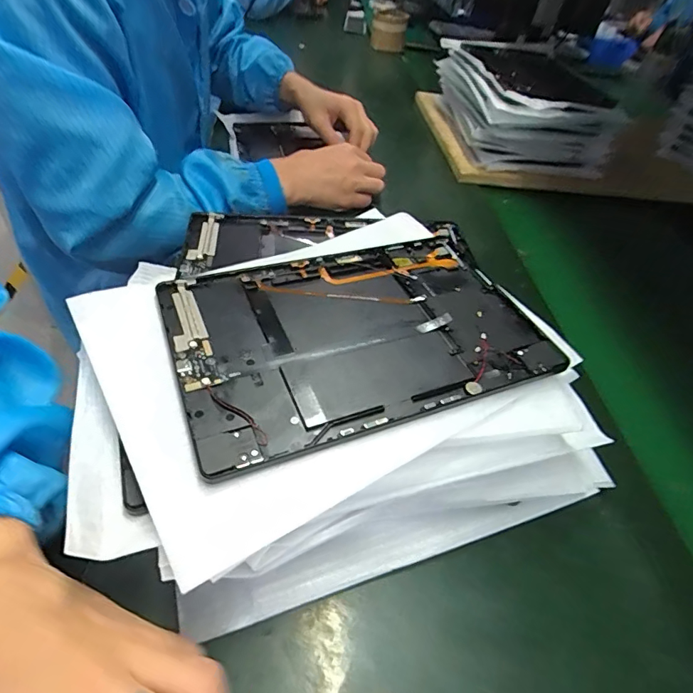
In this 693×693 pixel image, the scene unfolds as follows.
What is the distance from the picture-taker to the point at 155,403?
253 millimetres

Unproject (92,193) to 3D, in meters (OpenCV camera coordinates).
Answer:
(-0.220, -0.132, 0.401)

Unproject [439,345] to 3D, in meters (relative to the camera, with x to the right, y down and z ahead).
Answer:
(0.061, -0.001, 0.304)

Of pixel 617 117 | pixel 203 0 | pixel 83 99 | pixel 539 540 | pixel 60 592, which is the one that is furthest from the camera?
pixel 617 117

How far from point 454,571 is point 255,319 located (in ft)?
0.665

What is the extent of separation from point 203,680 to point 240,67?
69.3 cm

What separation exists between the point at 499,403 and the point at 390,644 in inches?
5.91

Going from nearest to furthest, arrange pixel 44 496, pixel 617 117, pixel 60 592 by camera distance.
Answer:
pixel 60 592, pixel 44 496, pixel 617 117

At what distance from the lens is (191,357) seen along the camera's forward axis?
275 mm

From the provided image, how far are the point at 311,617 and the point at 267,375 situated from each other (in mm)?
142

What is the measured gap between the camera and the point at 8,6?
320 mm

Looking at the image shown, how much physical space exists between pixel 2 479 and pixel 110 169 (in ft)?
0.894

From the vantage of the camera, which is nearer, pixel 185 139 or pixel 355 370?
pixel 355 370

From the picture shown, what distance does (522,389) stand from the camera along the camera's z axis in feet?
0.930

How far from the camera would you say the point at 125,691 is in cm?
17.9

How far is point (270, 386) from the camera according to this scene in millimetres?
268

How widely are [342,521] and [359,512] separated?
0.011 metres

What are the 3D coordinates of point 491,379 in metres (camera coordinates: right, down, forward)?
(0.089, 0.020, 0.286)

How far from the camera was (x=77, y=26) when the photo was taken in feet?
1.129

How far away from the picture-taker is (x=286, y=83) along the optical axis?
2.041ft

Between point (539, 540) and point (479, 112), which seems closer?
point (539, 540)

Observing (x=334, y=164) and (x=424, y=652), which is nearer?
(x=424, y=652)

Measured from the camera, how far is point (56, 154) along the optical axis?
0.376 metres
